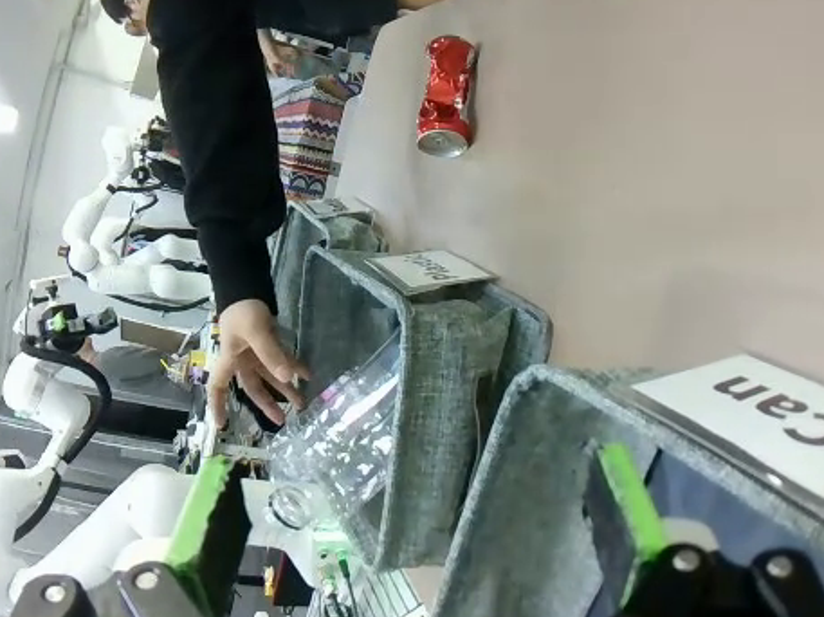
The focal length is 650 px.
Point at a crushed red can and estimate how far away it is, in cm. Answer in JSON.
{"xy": [444, 121], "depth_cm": 62.1}
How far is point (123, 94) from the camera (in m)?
5.115
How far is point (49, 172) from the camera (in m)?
4.950
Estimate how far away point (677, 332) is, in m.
0.341
